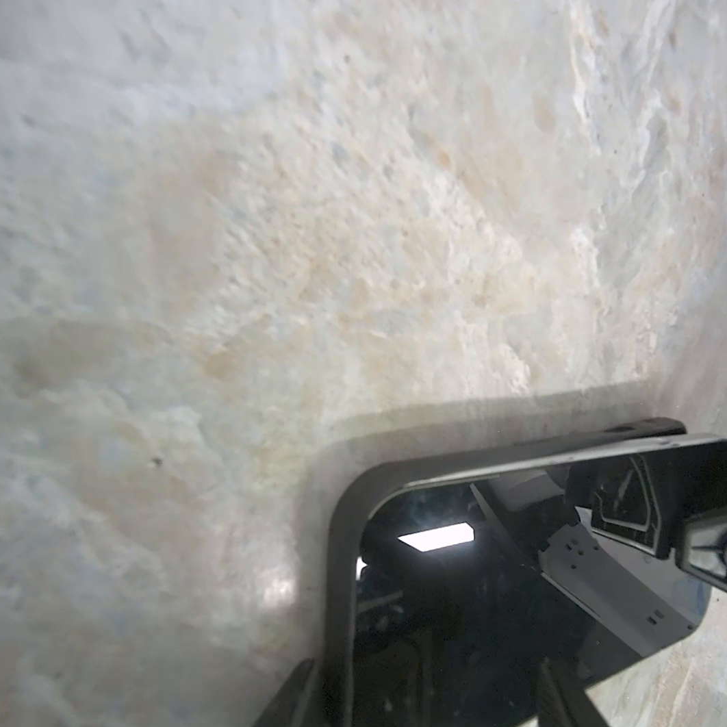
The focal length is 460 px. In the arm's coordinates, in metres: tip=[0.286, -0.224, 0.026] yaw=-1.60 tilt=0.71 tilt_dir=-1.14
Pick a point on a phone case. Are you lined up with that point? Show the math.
Phone case: at (338, 569)
Going straight down, the gripper lands at: (406, 667)
Error right in the image ≈ -0.013 m
Error up in the image ≈ 0.024 m
Image right, in the arm's axes = (cos(yaw), sin(yaw)) = (cos(-1.60), sin(-1.60)) = (-0.029, -1.000)
Image up, in the arm's axes = (-sin(yaw), cos(yaw)) = (1.000, -0.029)
Move = error right * image right + error up * image up = -0.013 * (-0.029, -1.000) + 0.024 * (1.000, -0.029) = (0.024, 0.012) m
Goal = tip + move = (0.286, -0.224) + (0.024, 0.012) = (0.310, -0.212) m
Distance to move = sqrt(0.024^2 + 0.012^2) = 0.027 m
Lined up (within 0.02 m)? 0.027 >= 0.02, so no
